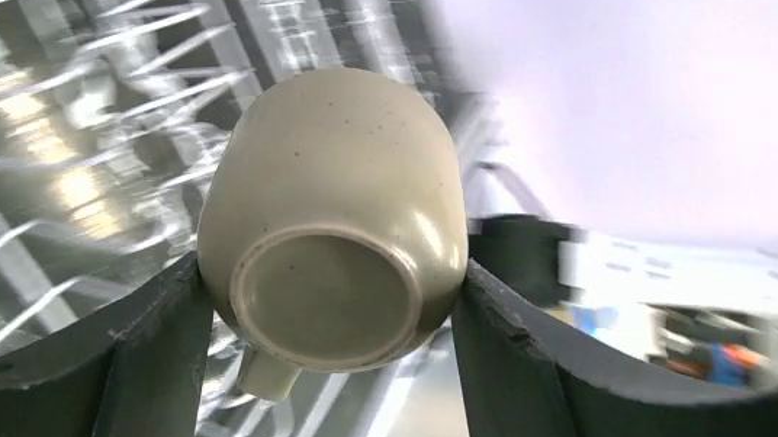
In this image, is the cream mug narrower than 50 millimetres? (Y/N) N
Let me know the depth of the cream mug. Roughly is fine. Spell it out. one hundred eight millimetres
